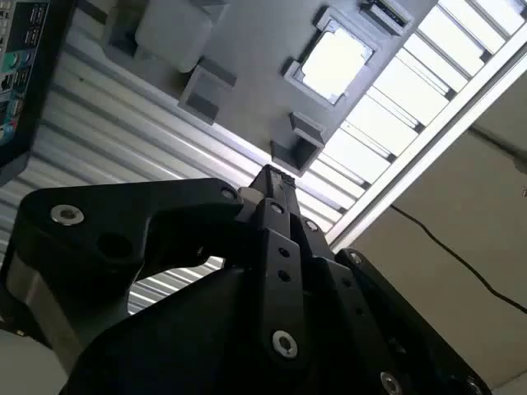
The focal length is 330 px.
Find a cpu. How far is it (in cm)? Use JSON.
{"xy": [333, 65], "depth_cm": 27.3}
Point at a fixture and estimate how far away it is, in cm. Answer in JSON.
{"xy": [248, 49], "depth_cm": 27.9}
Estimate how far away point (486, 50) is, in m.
0.289
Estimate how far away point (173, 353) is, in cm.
5.8
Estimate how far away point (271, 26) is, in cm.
27.0
